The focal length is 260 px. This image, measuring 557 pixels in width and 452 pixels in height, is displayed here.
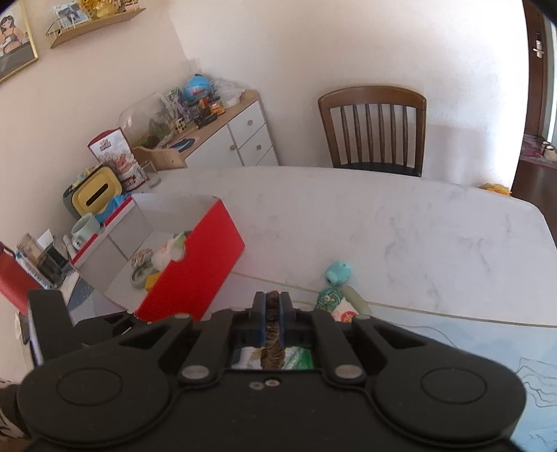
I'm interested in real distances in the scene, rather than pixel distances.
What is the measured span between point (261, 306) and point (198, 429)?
73 millimetres

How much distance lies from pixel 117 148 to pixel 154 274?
0.528 metres

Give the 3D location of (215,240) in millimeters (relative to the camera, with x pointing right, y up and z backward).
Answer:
(-88, -4, -385)

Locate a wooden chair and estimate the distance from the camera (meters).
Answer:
[374,132], 1.017 meters

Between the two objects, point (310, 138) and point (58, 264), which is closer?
point (58, 264)

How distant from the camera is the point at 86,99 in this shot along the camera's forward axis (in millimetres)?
714

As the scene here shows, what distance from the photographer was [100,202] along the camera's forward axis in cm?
71.3

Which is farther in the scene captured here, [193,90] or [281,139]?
[281,139]

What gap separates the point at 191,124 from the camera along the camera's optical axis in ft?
3.625

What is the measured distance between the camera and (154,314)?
0.294 m

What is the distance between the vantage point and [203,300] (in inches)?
14.78

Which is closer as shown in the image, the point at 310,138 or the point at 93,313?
the point at 93,313

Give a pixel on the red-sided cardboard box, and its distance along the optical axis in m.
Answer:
(194, 271), 0.353 m

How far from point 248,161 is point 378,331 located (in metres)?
1.151

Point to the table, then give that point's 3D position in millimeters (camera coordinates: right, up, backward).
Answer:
[348, 223], at (127, 25, -432)

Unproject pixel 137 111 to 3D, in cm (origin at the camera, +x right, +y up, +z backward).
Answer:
(-55.7, 51.5, -86.1)

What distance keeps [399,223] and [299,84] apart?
0.947 metres

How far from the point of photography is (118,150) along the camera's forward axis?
71.6 centimetres

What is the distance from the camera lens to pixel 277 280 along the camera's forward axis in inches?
15.32

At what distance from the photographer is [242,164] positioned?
1132mm
